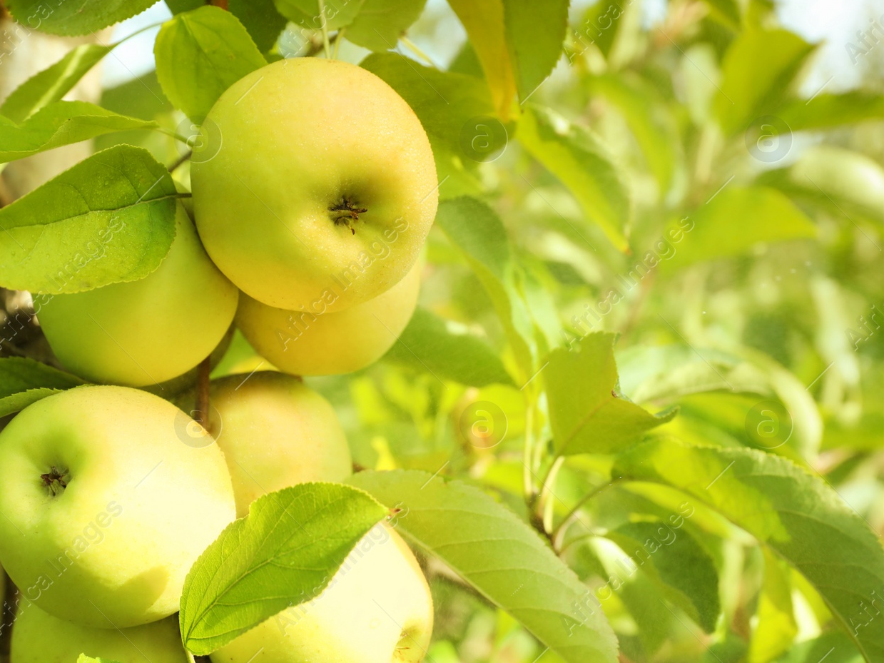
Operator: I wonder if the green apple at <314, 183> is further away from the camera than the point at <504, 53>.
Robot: no
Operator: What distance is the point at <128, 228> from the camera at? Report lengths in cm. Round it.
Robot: approximately 30 centimeters
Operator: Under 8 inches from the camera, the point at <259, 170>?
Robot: no
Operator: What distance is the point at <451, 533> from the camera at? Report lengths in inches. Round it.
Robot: approximately 13 inches
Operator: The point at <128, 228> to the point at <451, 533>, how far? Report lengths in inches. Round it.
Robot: approximately 5 inches
